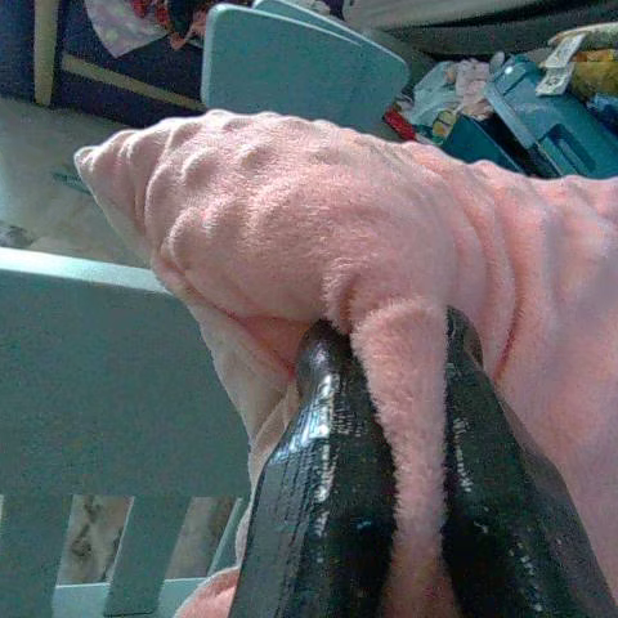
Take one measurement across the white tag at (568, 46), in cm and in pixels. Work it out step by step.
Real span ≈ 7.6 cm
Endpoints: (551, 67), (579, 34)
Apparent span = √((579 − 551)² + (67 − 34)²) = 43 px
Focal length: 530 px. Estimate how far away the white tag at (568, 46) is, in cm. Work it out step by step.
Distance = focal length × real span ÷ apparent span = 530 × 7.6 ÷ 43 = 93.7 cm
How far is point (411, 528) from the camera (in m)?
0.058
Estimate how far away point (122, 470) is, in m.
0.365
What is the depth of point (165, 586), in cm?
49.7
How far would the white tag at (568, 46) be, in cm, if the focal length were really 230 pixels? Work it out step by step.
Distance = focal length × real span ÷ apparent span = 230 × 7.6 ÷ 43 = 40.7 cm
